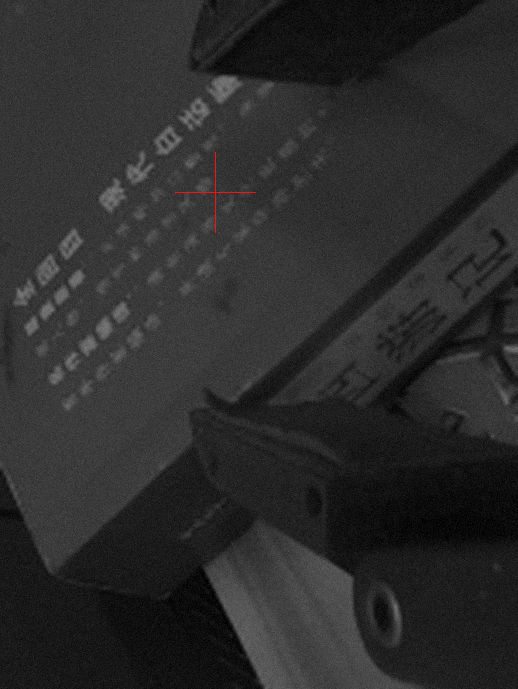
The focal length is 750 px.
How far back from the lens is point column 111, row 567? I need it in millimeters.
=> 121
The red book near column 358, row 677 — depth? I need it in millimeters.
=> 113
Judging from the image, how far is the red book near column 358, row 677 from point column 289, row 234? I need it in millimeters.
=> 66
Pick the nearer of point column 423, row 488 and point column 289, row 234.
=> point column 423, row 488
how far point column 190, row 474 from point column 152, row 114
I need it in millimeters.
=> 65
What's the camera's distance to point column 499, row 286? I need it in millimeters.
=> 117
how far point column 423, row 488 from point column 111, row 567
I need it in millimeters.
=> 67
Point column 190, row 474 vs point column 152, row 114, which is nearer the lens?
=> point column 190, row 474
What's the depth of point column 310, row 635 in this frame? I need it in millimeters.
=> 119
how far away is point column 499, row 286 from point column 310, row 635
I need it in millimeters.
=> 62
